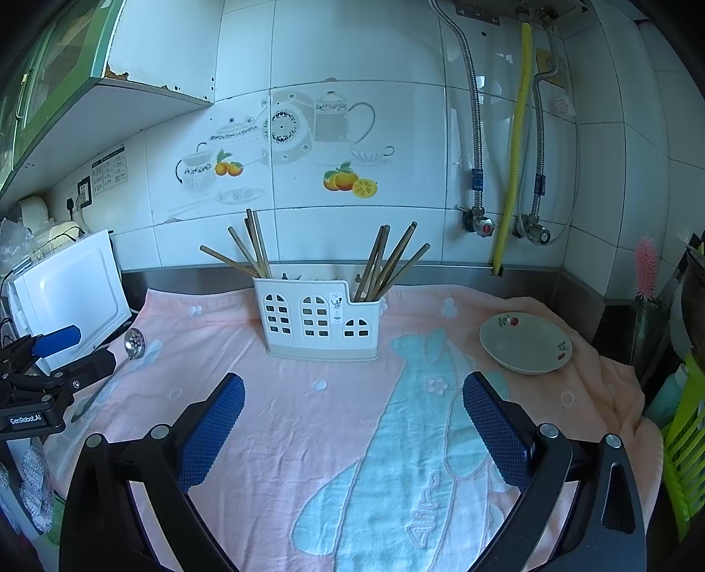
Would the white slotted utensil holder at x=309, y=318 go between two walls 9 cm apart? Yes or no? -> no
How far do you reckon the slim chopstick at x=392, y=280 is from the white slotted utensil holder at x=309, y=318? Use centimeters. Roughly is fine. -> Straight line: 14 cm.
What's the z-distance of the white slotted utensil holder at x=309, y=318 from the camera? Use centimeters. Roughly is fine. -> That's 40 cm.
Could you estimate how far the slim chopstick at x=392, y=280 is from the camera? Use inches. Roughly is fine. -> Roughly 14 in from the viewpoint.
